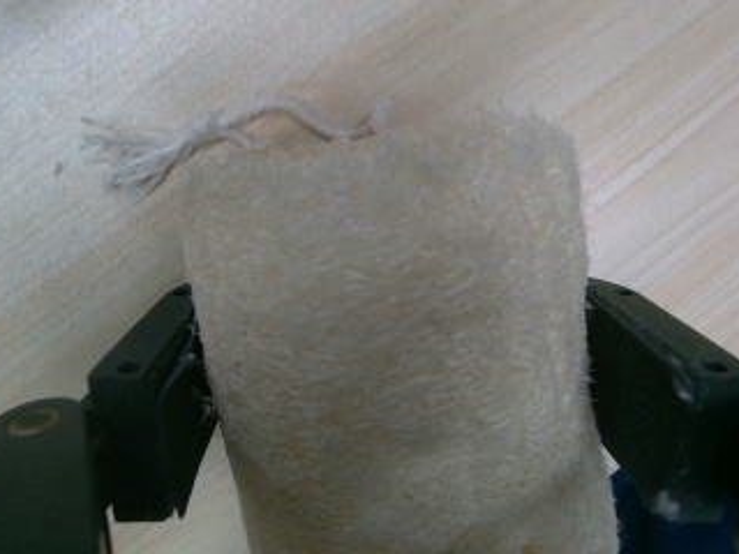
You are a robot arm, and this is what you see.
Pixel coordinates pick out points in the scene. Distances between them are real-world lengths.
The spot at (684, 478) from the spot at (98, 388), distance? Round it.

approx 3 inches

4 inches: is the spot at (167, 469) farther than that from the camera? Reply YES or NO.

NO

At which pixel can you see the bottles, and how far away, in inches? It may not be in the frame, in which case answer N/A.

N/A

